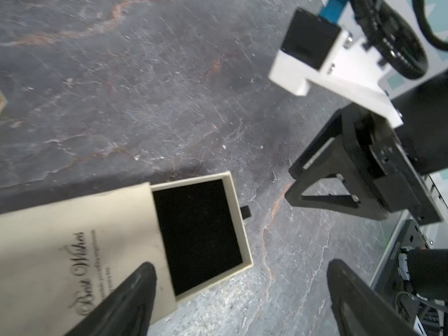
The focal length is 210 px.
Prompt: How far left or right of the fingertips is the jewelry box @ column 55, row 240 (meters)? Roughly is fine. Use signs: + is right.
Response: -0.10

Prompt: Say the depth of the jewelry box @ column 55, row 240. (Unit: meters) Roughly is fine.
Response: 0.11

